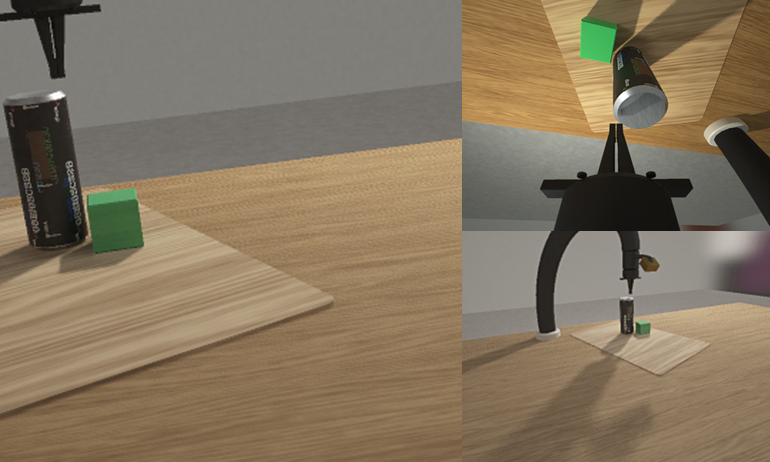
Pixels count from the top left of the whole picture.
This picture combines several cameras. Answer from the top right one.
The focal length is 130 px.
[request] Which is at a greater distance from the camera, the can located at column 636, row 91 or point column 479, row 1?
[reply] point column 479, row 1
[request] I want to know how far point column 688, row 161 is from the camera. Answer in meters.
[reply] 1.634
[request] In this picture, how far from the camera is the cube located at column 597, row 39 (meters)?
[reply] 0.166
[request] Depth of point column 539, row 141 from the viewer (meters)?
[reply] 1.320
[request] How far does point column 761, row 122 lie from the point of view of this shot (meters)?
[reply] 0.335
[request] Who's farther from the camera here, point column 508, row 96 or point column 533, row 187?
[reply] point column 533, row 187
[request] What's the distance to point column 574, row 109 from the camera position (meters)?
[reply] 0.296
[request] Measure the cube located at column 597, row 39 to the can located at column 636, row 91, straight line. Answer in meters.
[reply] 0.100
